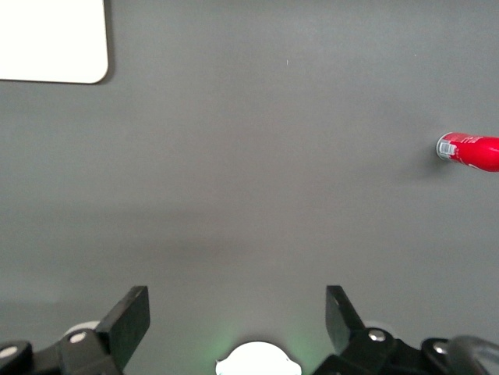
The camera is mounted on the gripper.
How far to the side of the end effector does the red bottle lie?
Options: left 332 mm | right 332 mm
right 332 mm

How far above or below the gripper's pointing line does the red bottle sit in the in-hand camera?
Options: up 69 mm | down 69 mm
up 69 mm

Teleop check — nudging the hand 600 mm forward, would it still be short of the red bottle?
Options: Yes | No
No

